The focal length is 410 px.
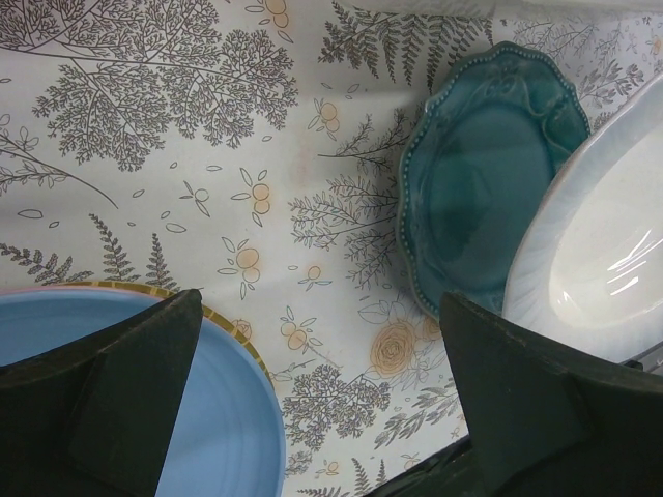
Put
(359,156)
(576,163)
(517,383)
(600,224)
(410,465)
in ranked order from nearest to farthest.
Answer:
(517,383) → (576,163) → (600,224) → (359,156) → (410,465)

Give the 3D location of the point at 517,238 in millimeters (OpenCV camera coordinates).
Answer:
(153, -11, 318)

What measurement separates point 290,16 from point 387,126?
0.275 ft

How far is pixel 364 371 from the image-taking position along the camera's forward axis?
27.6 centimetres

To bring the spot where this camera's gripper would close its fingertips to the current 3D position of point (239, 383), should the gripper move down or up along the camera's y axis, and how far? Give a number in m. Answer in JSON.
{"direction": "down", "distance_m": 0.045}

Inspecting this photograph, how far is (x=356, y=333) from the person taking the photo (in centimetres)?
26.8

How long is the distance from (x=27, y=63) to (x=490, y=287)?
12.04 inches

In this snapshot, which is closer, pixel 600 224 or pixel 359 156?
pixel 600 224

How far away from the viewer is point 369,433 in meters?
0.29

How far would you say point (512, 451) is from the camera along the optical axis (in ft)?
0.31

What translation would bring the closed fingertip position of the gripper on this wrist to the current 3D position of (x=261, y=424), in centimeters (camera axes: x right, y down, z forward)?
(-3.0, 6.8, 5.3)

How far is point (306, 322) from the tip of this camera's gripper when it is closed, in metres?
0.10

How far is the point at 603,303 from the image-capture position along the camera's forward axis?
21.5cm

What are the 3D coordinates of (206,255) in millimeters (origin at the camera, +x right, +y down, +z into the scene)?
(-61, 1, 211)

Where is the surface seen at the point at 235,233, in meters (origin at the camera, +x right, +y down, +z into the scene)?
(-0.047, -0.010, 0.217)

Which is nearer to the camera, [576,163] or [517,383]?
[517,383]

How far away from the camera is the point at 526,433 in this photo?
0.284 ft

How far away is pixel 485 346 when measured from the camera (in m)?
0.11

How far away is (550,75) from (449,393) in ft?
0.81

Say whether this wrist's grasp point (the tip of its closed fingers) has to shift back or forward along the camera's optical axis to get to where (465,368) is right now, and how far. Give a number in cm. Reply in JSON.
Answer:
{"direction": "back", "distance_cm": 2.6}

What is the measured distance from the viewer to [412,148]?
231 millimetres

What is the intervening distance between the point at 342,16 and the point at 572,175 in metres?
0.16

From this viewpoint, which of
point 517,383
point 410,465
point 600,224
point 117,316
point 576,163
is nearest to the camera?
point 517,383

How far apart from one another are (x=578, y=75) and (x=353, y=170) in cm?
23.6

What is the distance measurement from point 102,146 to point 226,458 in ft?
0.53

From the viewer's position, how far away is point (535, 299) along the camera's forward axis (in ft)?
0.58

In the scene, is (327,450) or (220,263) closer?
(220,263)
